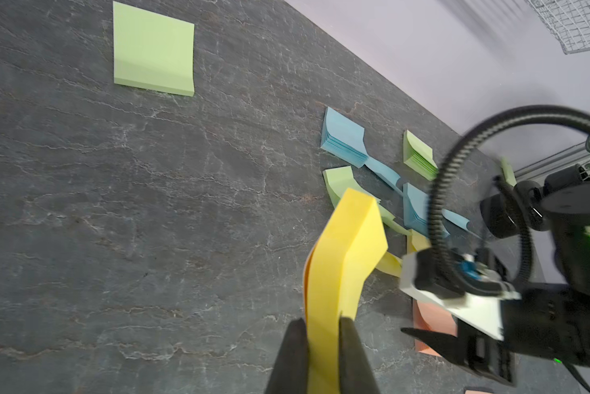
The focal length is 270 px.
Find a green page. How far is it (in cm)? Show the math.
Position in the image: (152, 38)
Edge pixels: (153, 12), (153, 89)
Apparent span = 89 - 12 = 77 px
True span ≈ 7.9 cm
Distance from the camera = focal length * true span / apparent span = 270 * 7.9 / 77 = 27.7 cm
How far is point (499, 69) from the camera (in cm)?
61.5
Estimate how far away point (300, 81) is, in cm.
44.4
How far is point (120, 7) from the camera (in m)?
0.28
